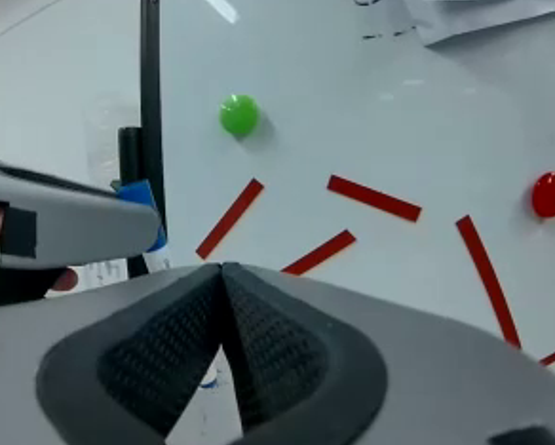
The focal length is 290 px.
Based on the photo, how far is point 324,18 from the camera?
16.4 cm

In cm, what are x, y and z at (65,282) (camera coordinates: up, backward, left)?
(-4.4, -14.8, 12.1)

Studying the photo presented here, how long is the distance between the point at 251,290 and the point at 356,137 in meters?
0.132

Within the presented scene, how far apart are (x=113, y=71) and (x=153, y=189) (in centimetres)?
140.2

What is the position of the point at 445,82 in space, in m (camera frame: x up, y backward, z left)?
(0.082, -0.163, -0.113)

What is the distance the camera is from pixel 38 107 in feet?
4.476

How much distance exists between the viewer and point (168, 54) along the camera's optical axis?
0.193 meters

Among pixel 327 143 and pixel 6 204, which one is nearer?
pixel 6 204

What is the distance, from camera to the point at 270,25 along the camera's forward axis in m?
0.172

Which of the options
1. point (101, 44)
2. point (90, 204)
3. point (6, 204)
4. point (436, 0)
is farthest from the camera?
point (101, 44)

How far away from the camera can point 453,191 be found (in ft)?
0.598

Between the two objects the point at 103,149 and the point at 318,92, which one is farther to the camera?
the point at 103,149

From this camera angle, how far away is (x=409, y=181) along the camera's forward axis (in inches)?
7.34

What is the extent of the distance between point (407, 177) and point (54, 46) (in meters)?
2.076

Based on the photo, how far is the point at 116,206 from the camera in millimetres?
119

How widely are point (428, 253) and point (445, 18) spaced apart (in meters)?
0.154

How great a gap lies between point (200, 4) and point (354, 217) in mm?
201

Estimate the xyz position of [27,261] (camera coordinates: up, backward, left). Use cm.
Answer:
(-2.3, -9.2, 9.6)

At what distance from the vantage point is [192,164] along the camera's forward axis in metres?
0.215

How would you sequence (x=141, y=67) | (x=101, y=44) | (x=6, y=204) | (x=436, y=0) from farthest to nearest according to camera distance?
(x=101, y=44) > (x=141, y=67) > (x=436, y=0) > (x=6, y=204)

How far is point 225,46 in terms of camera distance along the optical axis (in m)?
0.183

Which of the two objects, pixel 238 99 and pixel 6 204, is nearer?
pixel 6 204

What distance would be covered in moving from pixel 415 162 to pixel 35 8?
8.121 feet
